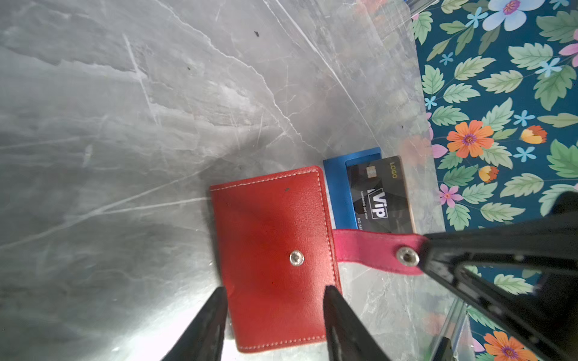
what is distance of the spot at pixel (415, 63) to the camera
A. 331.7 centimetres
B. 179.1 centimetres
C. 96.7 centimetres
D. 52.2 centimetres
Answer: D.
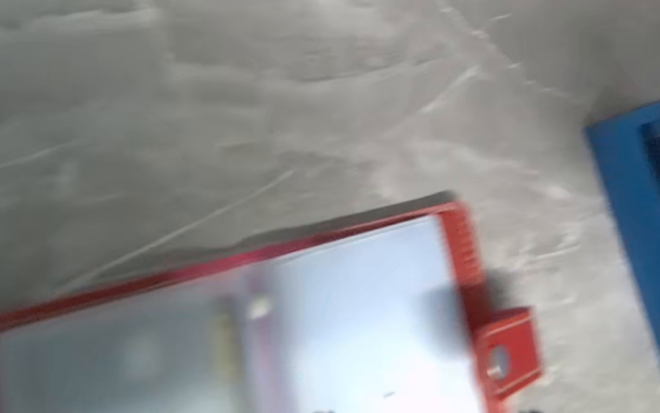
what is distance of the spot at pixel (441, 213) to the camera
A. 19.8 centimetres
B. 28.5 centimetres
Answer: A.
